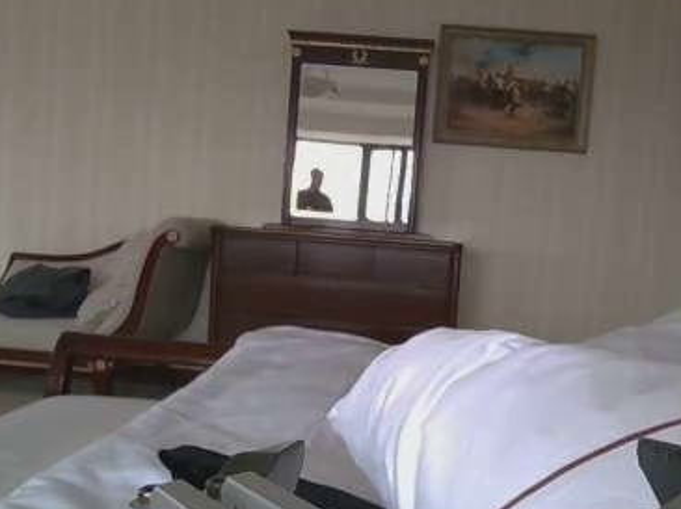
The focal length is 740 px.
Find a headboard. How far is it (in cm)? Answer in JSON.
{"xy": [386, 287], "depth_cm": 335.7}
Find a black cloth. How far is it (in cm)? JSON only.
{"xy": [43, 290], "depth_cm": 327.0}
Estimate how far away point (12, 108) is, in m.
3.776
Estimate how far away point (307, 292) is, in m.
3.356
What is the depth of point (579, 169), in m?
3.791
